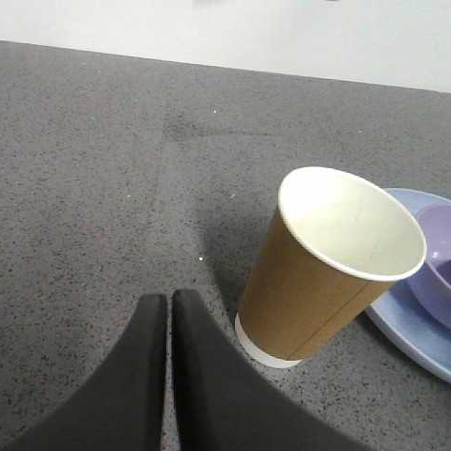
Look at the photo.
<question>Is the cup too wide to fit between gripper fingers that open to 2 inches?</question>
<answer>yep</answer>
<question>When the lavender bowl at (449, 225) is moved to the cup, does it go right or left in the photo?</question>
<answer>left</answer>
